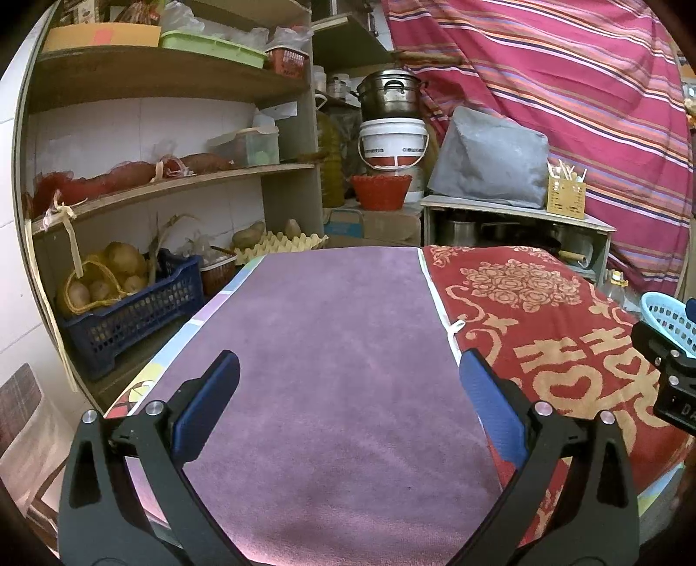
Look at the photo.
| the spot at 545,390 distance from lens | 18.7 cm |
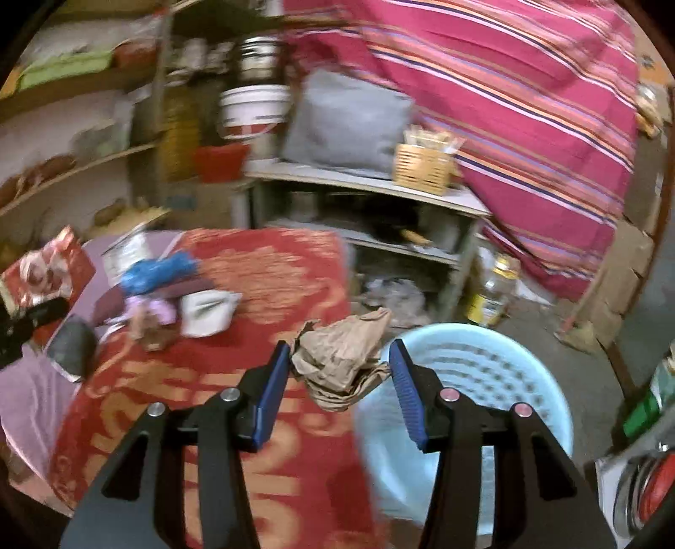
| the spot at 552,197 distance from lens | 80.9 cm |
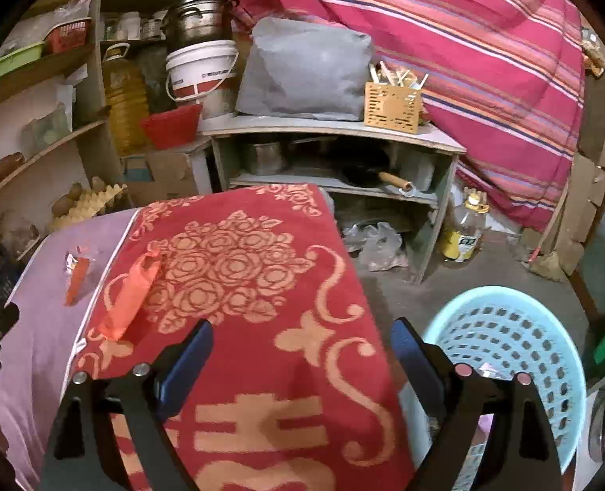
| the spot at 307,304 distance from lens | 22.8 cm |
